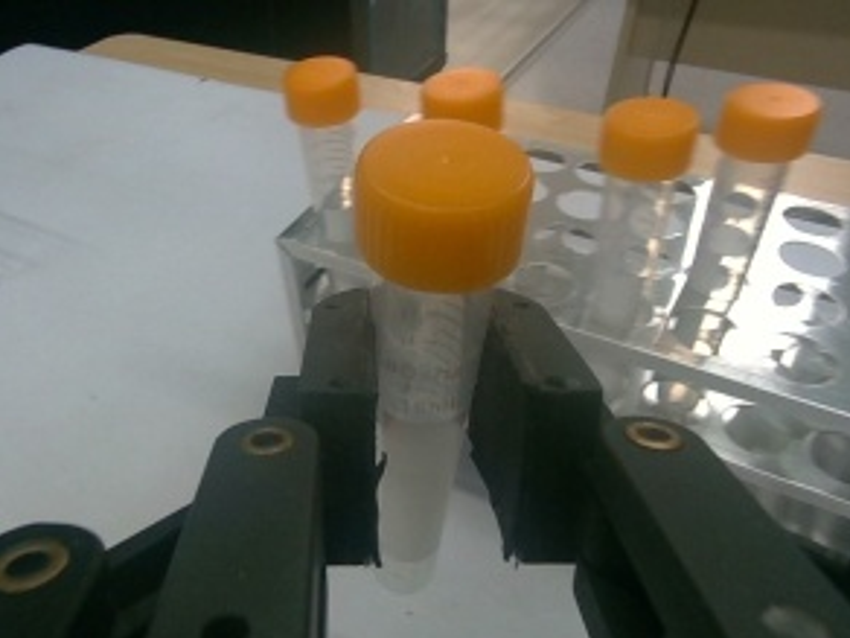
[request] If this shot were printed on clear film and looked at from the back, would the orange screw cap at (321, 80) appear on the left or right of the orange-capped tube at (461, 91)?
[reply] right
[request] Suppose the image were accidentally flipped horizontally. Would the orange screw cap at (321, 80) then show up to the right or left of the orange-capped tube?
[reply] right
